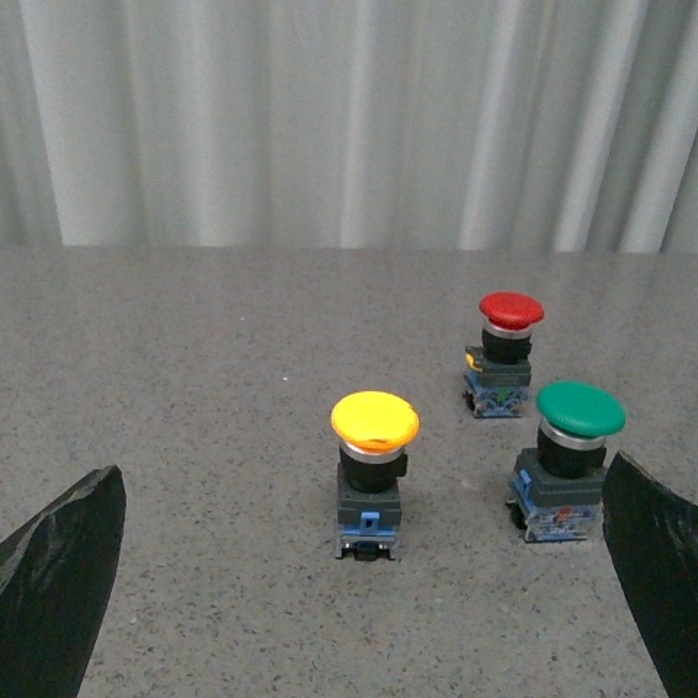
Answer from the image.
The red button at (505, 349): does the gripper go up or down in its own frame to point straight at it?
down
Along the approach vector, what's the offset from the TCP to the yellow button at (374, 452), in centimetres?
11.6 cm
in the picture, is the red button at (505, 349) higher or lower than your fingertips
higher
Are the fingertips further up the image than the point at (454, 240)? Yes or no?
no
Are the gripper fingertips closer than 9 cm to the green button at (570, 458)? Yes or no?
no
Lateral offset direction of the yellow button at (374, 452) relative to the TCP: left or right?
right
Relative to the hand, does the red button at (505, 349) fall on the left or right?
right
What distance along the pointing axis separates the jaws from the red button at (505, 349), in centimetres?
23.2 cm
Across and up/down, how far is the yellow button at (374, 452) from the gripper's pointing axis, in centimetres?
right 2.2 cm and down 9.3 cm
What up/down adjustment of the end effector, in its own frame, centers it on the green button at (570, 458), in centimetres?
down 10.5 cm
